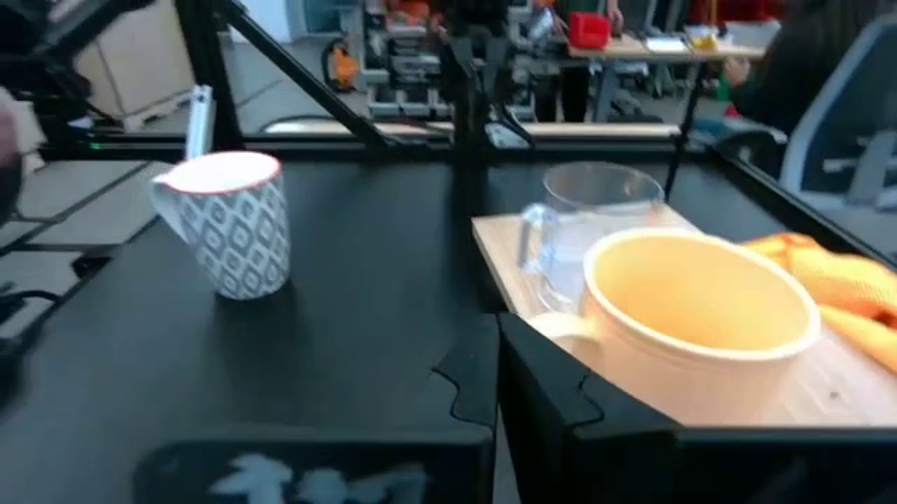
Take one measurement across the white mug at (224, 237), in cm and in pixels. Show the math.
True size ≈ 12.4 cm
Opposite edges: (212, 153), (233, 298)
Size in pixels = √((233 - 212)² + (298 - 153)²) = 147 px
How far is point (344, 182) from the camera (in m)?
0.600
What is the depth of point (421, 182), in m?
0.602
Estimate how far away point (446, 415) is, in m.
0.060
